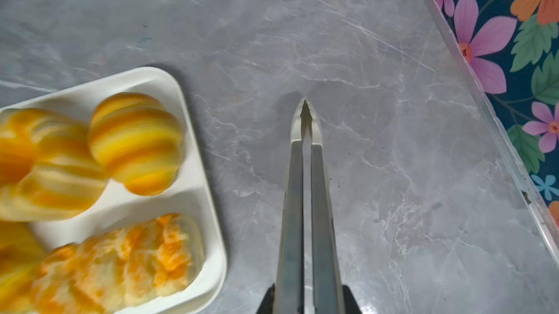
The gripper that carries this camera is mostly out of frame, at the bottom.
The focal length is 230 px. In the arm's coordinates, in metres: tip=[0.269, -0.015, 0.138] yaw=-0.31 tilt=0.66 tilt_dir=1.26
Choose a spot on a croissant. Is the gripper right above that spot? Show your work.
Croissant: at (138, 263)
Where the gripper would land: (304, 297)
Gap right in the picture ≈ -0.117 m
Gap up in the picture ≈ -0.001 m
Picture right, in the arm's axes = (cos(yaw), sin(yaw)) = (cos(-0.31), sin(-0.31)) = (0.952, -0.305)
Picture up, in the arm's axes = (-sin(yaw), cos(yaw)) = (0.305, 0.952)
Move = gap right · picture right + gap up · picture up = -0.117 · (0.952, -0.305) + (-0.001) · (0.305, 0.952) = (-0.112, 0.035) m
Target = tip + move = (0.269, -0.015) + (-0.112, 0.035) = (0.157, 0.020) m
Distance to move = √((-0.112)² + 0.035²) = 0.117 m
Lined up (within 0.02 m)? 0.117 ≥ 0.02, so no
